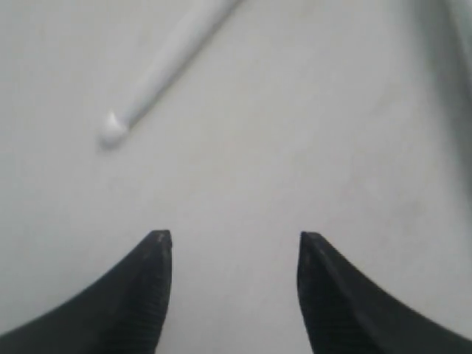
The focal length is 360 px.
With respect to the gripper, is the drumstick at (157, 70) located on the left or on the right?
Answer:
For the drumstick at (157, 70), it's left.
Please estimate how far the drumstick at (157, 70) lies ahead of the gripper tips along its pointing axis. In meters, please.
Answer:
Looks like 0.105 m.
